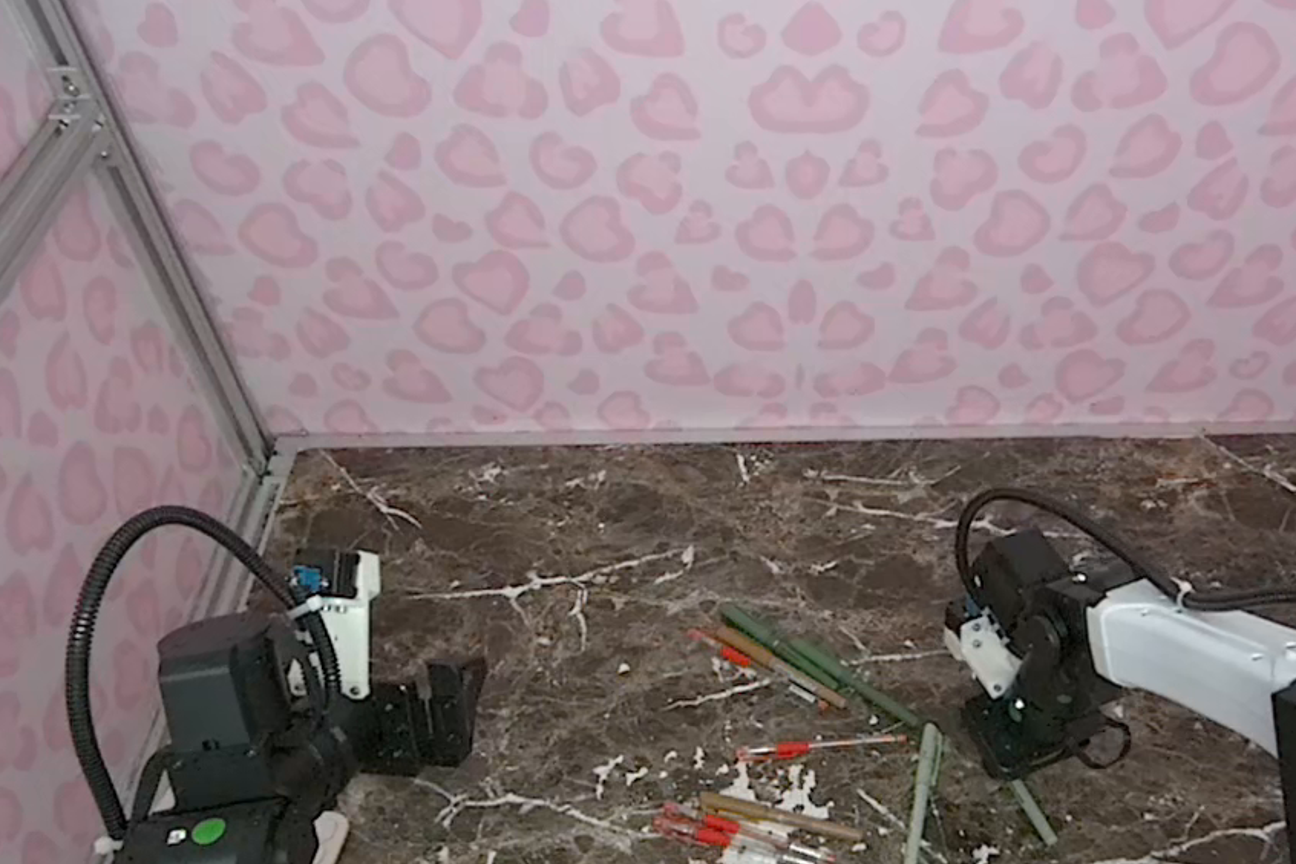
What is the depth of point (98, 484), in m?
1.003
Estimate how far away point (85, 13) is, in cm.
91.6
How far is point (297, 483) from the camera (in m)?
1.206
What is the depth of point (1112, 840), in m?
0.942
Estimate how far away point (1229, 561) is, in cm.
112.6
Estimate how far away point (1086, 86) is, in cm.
97.4
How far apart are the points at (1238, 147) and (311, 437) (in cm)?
97.6
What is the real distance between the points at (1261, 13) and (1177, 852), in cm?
68.4
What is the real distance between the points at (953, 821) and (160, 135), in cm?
89.7
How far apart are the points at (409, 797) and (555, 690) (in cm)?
15.5
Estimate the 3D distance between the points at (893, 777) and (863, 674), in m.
0.107
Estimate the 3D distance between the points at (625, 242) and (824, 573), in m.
0.369
